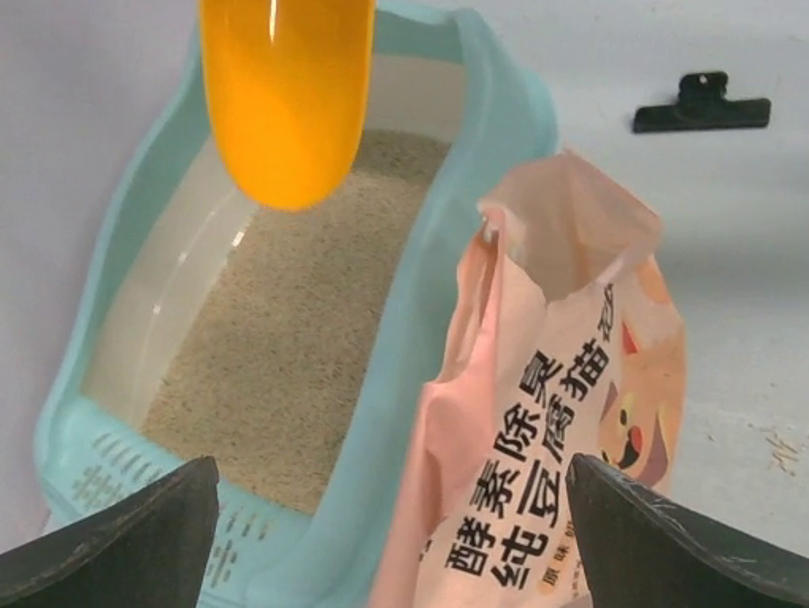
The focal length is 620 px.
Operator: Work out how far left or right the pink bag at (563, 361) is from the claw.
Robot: Something like 77 mm to the right.
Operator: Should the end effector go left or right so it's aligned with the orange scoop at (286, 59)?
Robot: That's left.
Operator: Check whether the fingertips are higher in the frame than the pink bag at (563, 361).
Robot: No.
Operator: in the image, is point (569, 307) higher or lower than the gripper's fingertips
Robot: In the image, point (569, 307) appears higher than the gripper's fingertips.
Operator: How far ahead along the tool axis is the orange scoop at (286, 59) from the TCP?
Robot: Approx. 155 mm.
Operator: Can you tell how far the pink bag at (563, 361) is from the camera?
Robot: 282 mm.
